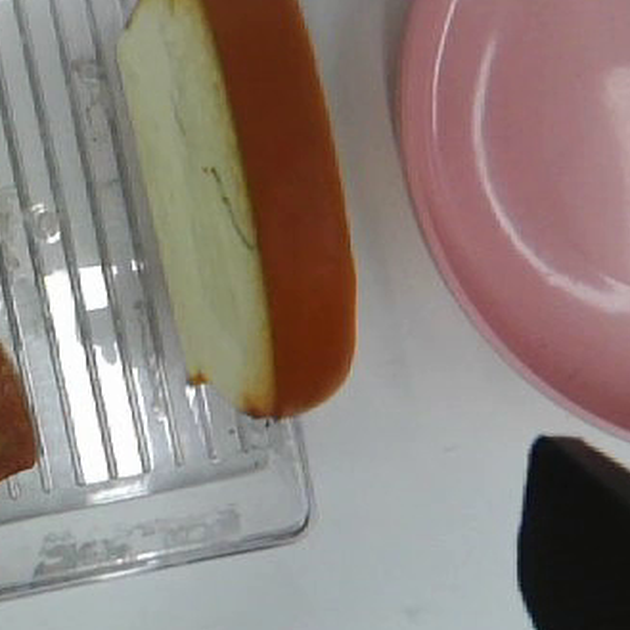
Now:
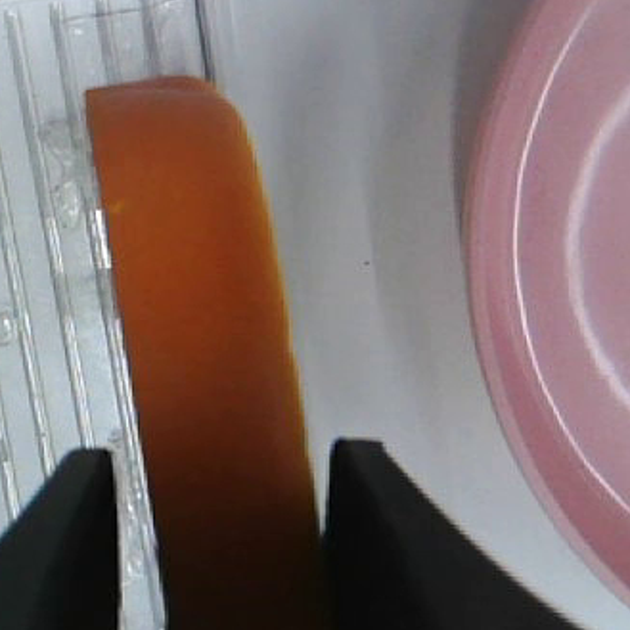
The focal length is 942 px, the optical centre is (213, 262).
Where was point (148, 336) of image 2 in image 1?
moved
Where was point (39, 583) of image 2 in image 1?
on the gripper
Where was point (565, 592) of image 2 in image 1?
[492, 410]
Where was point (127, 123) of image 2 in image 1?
out of view
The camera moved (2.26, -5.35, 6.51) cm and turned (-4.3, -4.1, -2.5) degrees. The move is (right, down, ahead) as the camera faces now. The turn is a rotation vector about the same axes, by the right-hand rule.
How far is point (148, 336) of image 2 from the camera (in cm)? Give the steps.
Same point in image 1: it moved, so can't triangulate
Estimated depth ≈ 9.9 cm
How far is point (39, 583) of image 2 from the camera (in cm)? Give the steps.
Same point in image 1: it moves with the camera, so can't triangulate
Estimated depth ≈ 8.7 cm
